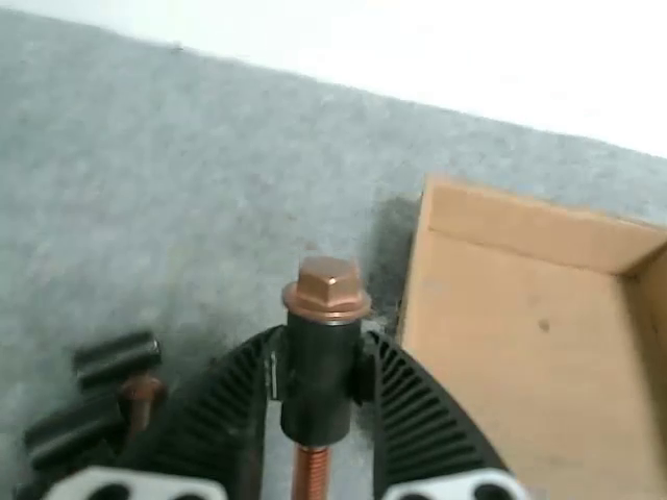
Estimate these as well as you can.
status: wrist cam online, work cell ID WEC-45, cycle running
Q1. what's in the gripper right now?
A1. black sleeve with a copper bolt through it

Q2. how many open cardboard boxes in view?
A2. There is one open cardboard box.

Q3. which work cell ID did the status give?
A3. The work cell ID is WEC-45.

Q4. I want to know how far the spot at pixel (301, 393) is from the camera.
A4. 12.0 cm

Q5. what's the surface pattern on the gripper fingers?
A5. The fingers have a row of parallel ridges along them.

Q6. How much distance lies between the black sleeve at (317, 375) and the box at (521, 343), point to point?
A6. 18.3 cm

